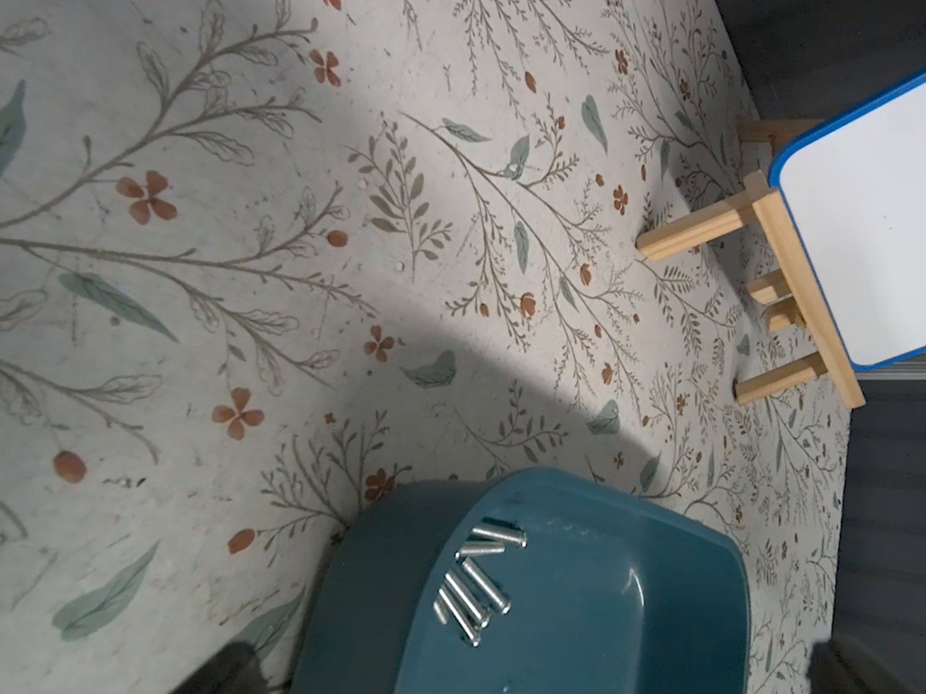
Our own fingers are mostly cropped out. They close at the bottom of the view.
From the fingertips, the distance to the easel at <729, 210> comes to 28.8 cm.
